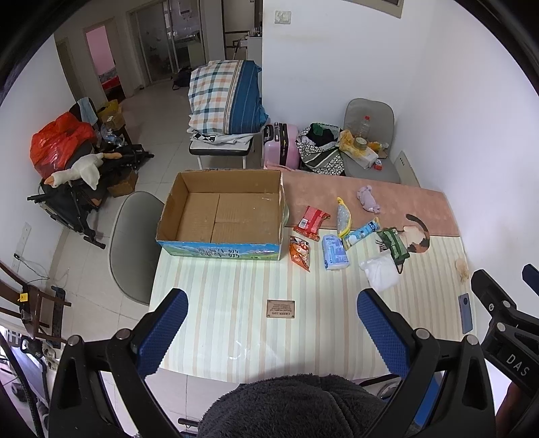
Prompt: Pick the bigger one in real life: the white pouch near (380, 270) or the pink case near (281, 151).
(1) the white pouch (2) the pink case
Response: 2

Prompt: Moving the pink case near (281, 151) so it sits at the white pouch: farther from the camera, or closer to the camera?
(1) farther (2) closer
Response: 2

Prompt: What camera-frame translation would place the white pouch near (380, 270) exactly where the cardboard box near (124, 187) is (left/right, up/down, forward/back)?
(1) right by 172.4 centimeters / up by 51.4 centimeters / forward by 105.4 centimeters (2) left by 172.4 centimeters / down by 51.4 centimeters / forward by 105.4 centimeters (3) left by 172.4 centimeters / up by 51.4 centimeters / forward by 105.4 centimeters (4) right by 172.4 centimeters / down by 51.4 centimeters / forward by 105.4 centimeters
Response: 3

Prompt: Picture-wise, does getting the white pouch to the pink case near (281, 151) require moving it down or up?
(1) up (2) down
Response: 1

